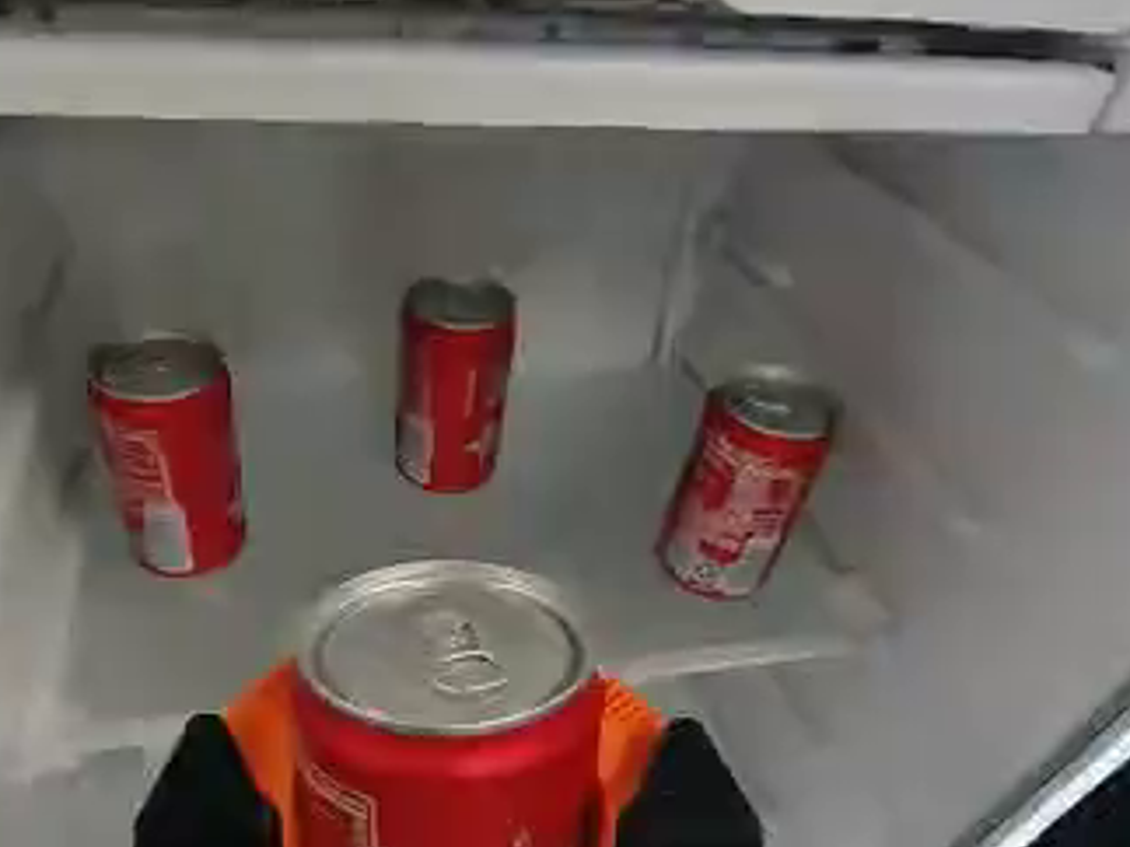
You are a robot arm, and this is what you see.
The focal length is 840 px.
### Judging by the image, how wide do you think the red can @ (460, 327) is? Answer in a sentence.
In reality, the red can @ (460, 327) is 5.2 centimetres wide.

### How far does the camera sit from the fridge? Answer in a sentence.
Relative to the camera, the fridge sits at a depth of 22.8 centimetres.

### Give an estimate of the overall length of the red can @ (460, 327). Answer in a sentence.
The physical length of the red can @ (460, 327) comes to roughly 10.7 centimetres.

